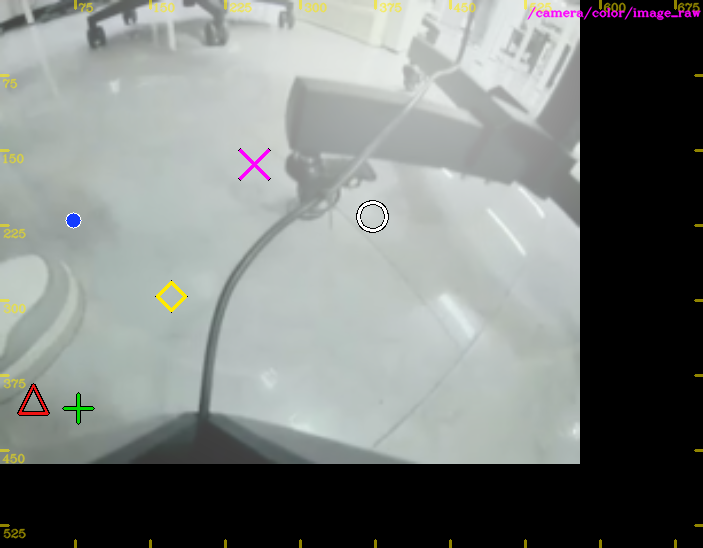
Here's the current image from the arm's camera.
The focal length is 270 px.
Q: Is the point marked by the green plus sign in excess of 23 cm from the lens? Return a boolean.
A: False
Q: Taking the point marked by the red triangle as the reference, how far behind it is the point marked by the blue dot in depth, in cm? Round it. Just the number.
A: 10
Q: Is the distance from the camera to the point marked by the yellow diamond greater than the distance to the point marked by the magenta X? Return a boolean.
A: False
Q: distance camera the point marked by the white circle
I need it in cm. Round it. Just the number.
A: 30
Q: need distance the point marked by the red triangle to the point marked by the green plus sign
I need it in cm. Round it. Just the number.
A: 4
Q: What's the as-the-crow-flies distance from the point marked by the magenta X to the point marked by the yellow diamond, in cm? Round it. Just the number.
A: 19
